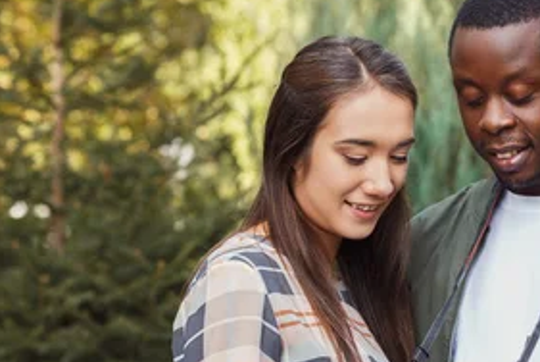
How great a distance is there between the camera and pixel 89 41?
8482mm

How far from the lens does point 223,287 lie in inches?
89.1

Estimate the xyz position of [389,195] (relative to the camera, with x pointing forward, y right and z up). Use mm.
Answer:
(2452, 204, -24)

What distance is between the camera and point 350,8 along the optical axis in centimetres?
911

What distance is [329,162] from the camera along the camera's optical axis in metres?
2.46

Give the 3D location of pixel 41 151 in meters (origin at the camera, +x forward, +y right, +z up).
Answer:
(8.01, -1.25, 0.16)

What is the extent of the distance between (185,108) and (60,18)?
86 centimetres

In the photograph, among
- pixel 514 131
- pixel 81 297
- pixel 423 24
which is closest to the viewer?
pixel 514 131

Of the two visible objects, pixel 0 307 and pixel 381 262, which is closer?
pixel 381 262

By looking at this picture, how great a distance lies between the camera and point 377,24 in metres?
8.97

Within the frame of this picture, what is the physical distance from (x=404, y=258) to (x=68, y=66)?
568 centimetres

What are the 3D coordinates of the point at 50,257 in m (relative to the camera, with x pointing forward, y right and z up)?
(7.51, -1.13, -0.39)

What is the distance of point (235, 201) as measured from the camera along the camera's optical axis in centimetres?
808

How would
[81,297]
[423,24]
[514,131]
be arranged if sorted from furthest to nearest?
[423,24] → [81,297] → [514,131]

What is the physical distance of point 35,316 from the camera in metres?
7.47

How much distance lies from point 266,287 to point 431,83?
6425 mm

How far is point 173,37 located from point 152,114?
19.6 inches

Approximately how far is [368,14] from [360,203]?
22.2 ft

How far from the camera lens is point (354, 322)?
8.17ft

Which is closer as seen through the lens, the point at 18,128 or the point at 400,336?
the point at 400,336

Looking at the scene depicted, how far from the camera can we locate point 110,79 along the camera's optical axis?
8.11 metres

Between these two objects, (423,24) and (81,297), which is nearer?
(81,297)

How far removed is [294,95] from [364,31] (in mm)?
6498
